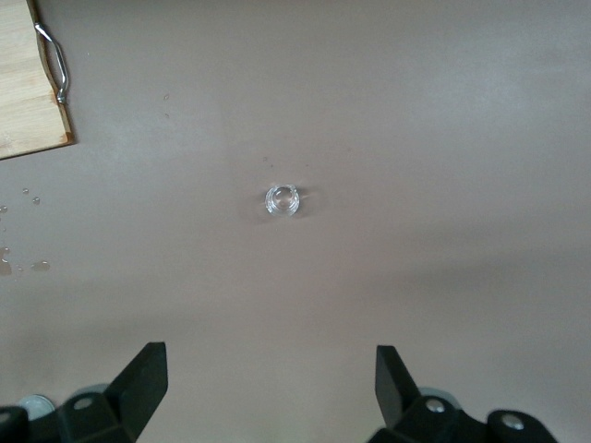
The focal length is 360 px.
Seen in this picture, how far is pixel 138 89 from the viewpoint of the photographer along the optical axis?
55.1 centimetres

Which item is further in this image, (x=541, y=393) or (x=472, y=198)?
(x=541, y=393)

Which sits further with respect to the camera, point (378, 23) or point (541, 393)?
point (541, 393)

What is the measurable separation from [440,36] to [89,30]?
0.531 meters

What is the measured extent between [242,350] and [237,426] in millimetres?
152

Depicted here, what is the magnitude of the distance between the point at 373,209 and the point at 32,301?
0.600m

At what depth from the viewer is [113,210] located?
0.582 m

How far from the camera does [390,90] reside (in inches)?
21.56

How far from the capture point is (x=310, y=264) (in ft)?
1.947

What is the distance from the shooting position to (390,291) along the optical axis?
60.0 centimetres

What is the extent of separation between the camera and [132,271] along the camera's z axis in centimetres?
59.9

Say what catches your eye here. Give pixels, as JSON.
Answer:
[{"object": "small clear glass", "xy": [283, 199]}]

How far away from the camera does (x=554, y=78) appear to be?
0.542 metres

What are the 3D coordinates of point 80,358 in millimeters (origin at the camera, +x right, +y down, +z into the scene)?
(-383, 240, 626)

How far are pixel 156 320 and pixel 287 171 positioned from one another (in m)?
0.341

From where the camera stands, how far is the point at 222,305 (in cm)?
60.7

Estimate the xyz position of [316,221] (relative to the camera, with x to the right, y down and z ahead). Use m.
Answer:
(0.030, -0.003, 0.582)

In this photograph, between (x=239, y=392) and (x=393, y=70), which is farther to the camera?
(x=239, y=392)
